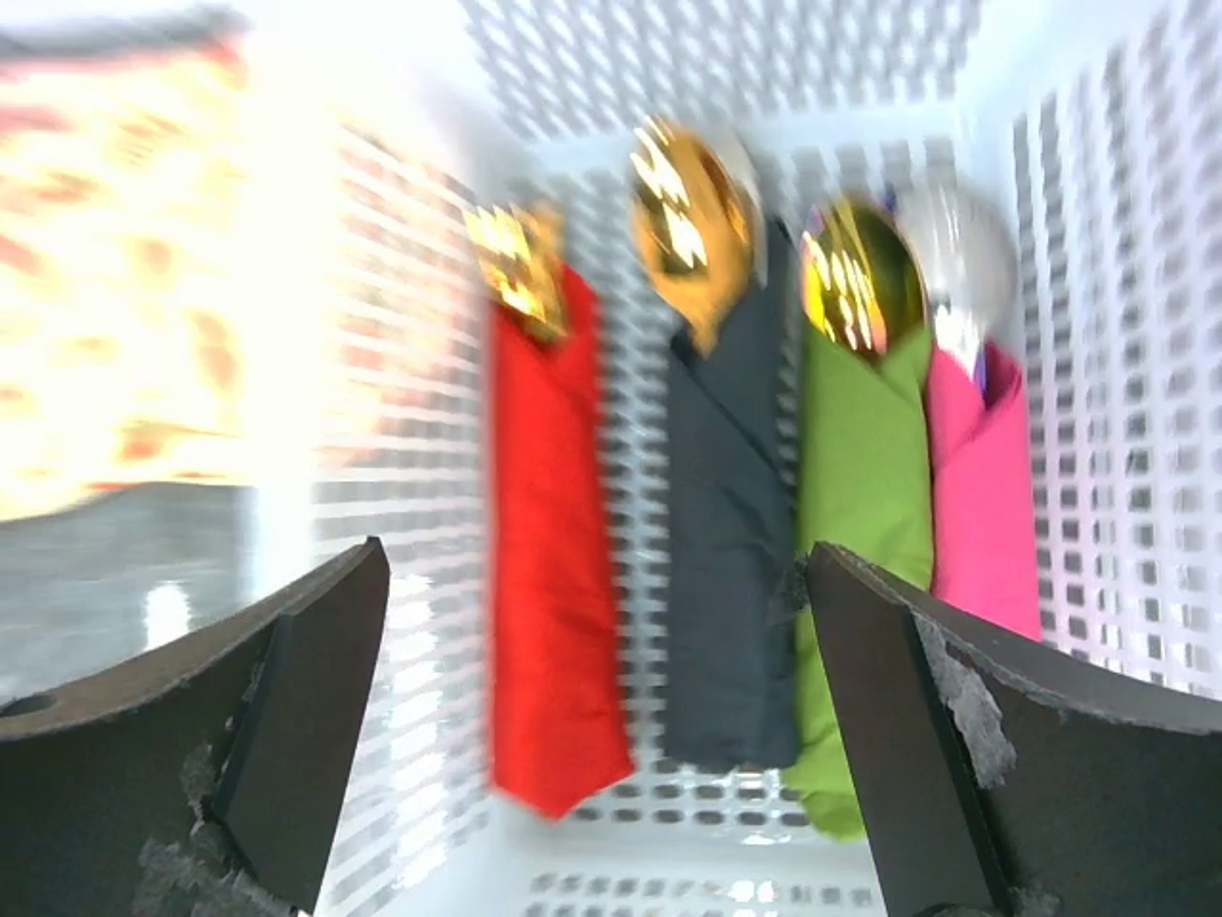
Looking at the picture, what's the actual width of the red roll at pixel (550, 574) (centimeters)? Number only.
4.4
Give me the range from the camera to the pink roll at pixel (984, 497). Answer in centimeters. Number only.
24.8
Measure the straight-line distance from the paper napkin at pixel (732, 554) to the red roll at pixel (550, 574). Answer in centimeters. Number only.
6.6
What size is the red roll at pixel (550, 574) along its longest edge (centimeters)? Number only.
17.1
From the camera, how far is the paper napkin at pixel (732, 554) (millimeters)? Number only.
251
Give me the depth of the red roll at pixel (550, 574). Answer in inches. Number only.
10.7
